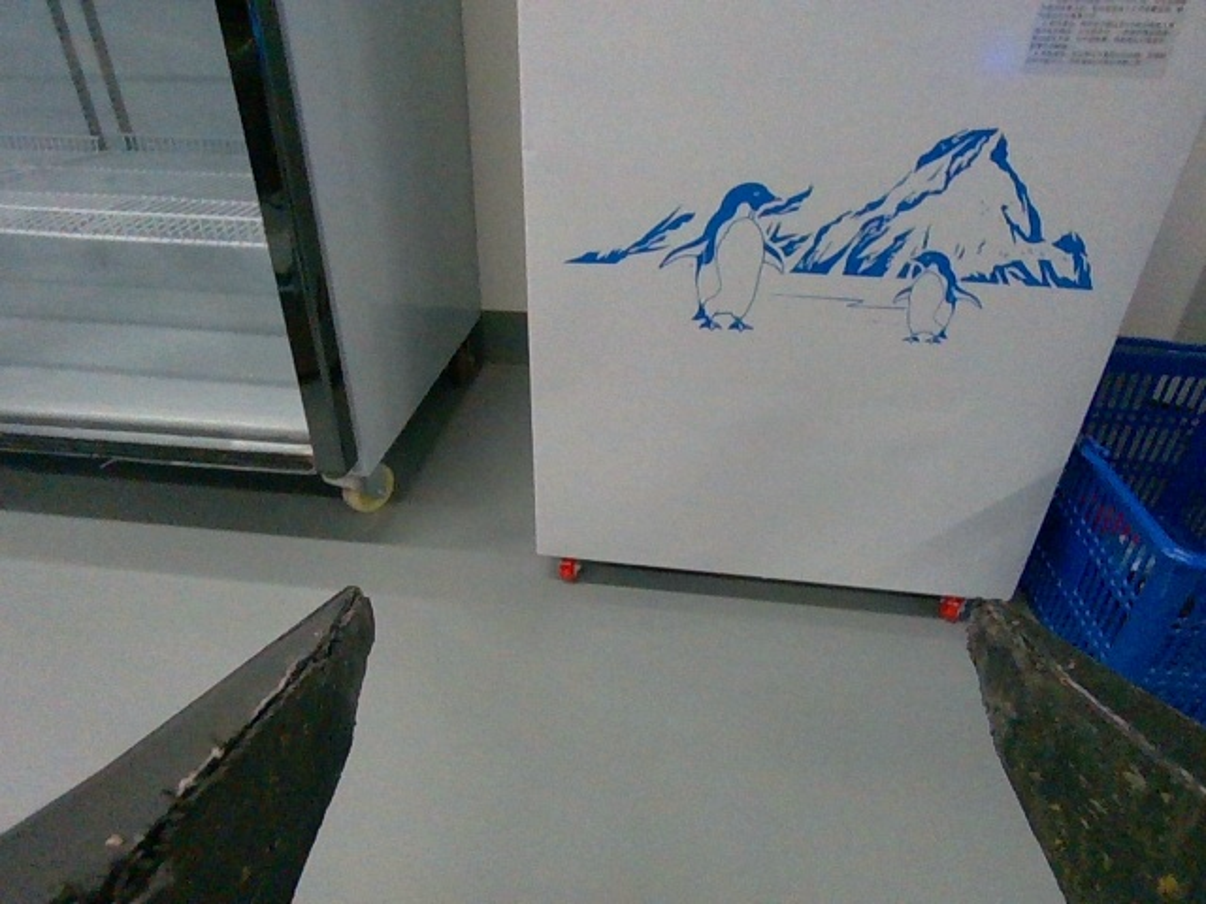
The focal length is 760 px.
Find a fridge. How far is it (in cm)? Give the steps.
Position in the image: (843, 234)
Opposite edges: (530, 298), (1129, 298)
Size in pixels = 1129 − 530 = 599 px
True size ≈ 51.8 cm
Distance from the camera = focal length × true size ÷ size in pixels = 760 × 51.8 ÷ 599 = 65.7 cm
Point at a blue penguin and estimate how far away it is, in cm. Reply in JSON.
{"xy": [730, 253], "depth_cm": 65.8}
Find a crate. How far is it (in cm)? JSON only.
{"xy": [1116, 569], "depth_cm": 70.1}
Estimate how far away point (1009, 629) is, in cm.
9.2
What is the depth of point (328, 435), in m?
0.833
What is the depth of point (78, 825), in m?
0.061
